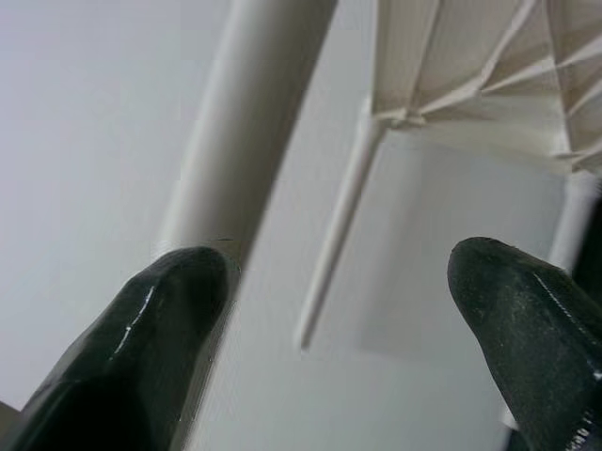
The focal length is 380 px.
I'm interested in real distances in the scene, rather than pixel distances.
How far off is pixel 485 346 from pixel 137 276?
7.7 cm

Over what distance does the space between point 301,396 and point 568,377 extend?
2.035 feet

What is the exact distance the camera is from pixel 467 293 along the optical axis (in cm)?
9.4

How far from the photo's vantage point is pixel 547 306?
0.217ft

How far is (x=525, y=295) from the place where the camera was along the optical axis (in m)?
0.071

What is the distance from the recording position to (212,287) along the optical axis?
93 mm

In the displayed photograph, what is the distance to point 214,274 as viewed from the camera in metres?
0.094

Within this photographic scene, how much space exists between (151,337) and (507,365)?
6.9cm

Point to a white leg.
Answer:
(255, 113)

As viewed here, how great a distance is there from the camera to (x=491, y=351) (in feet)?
0.275

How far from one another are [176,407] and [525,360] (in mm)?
68

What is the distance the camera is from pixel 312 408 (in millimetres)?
624

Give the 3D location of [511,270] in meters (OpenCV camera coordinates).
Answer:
(0.041, 0.009, 0.076)

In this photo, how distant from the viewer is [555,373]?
64mm

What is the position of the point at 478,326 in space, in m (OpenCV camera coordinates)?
(0.040, 0.024, 0.090)
